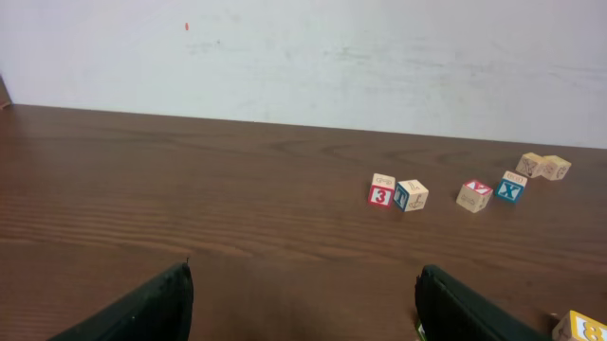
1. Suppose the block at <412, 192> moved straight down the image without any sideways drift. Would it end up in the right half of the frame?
Yes
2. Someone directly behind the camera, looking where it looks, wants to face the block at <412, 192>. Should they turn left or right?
Right
